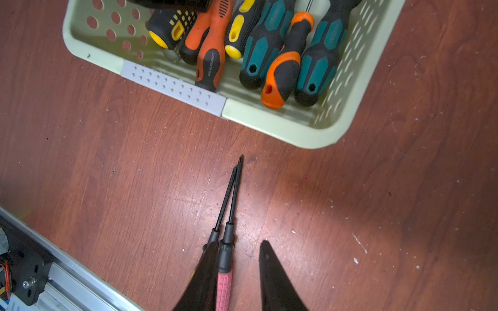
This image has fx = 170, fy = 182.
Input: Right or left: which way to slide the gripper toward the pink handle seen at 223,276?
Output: Left.
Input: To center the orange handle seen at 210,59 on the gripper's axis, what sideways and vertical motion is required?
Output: Left by 3.3 cm; up by 8.8 cm.
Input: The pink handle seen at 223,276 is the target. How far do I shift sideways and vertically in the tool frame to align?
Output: Left by 1.9 cm; down by 8.4 cm.
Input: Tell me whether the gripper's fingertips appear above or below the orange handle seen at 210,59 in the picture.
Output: Below.
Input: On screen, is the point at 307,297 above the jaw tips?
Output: No.
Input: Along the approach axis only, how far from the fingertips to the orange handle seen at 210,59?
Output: 12.5 cm.
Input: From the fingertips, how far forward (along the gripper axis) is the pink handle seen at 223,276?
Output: 3.7 cm.
